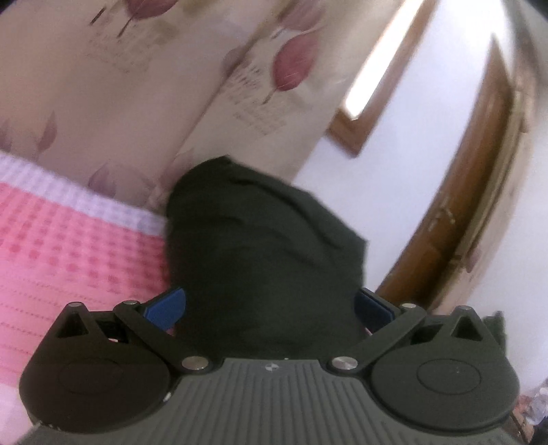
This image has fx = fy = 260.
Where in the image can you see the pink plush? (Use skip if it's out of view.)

skip

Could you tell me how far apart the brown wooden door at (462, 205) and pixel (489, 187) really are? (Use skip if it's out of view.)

31.6 cm

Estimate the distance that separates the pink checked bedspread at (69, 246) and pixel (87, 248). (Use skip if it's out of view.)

2.7 cm

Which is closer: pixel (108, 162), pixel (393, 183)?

pixel (108, 162)

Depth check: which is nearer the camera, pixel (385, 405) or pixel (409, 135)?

pixel (385, 405)

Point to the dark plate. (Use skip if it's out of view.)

skip

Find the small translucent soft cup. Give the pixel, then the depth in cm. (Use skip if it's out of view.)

skip

